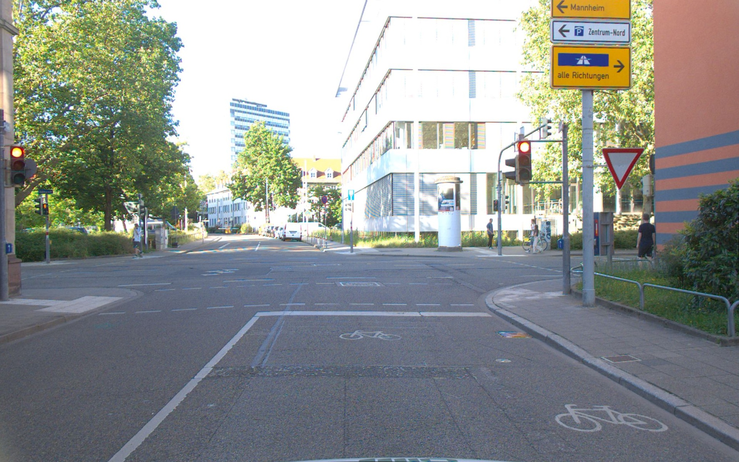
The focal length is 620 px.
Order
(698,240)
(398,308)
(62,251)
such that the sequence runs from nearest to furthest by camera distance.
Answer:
1. (698,240)
2. (398,308)
3. (62,251)

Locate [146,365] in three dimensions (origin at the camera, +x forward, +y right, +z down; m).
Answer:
(7.31, -2.69, 1.55)

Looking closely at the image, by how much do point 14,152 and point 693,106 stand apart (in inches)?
635

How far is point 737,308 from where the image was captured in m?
7.71

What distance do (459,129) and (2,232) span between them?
142 feet

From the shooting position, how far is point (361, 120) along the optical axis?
66.6 meters

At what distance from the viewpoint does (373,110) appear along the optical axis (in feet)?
188

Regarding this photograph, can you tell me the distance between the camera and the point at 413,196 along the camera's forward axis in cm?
4729

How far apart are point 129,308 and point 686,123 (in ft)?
46.5

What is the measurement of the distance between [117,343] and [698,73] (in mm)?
14465

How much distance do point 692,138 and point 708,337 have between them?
9289 mm

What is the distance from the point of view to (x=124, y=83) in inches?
1264

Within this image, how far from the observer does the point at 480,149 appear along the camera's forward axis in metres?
47.9

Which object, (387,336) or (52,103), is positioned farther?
(52,103)

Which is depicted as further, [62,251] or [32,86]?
[62,251]

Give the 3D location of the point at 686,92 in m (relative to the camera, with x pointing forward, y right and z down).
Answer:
(15.97, 8.00, -3.29)

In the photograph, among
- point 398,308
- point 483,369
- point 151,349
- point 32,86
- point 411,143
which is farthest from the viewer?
point 411,143

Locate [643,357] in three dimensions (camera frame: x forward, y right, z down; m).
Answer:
(7.26, 3.13, 1.46)

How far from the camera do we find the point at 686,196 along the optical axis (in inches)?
633

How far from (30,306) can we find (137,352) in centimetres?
631

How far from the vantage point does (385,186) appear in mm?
50902

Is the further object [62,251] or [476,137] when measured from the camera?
[476,137]

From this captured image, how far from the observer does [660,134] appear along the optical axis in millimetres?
17135
